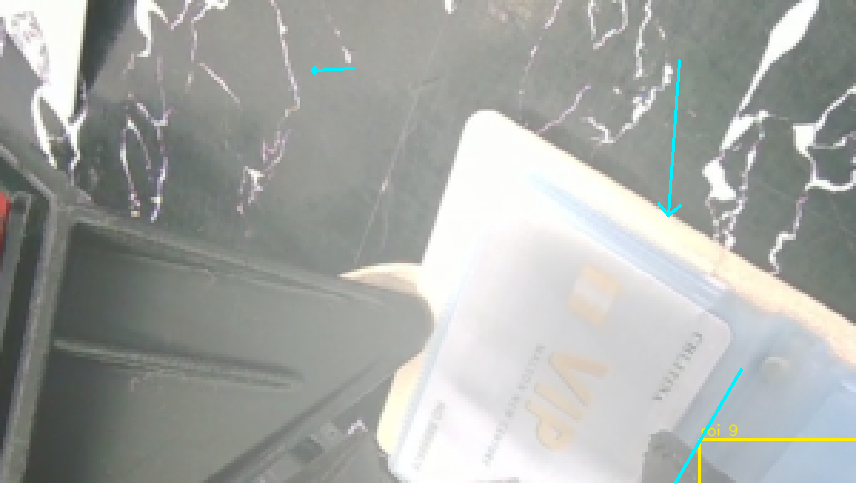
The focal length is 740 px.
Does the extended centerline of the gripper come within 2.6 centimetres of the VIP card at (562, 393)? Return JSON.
{"value": true}
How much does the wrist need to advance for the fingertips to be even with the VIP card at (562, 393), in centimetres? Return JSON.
{"value_cm": 1.5}
